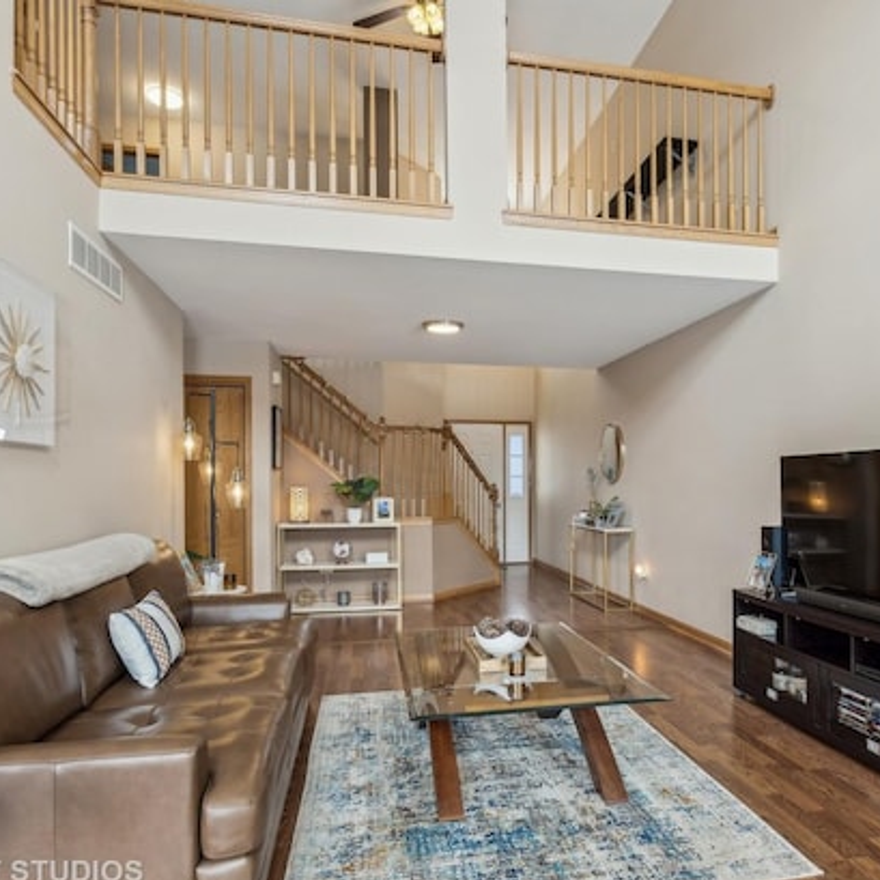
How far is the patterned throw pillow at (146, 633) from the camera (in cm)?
267.4
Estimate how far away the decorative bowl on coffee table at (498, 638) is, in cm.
279.7
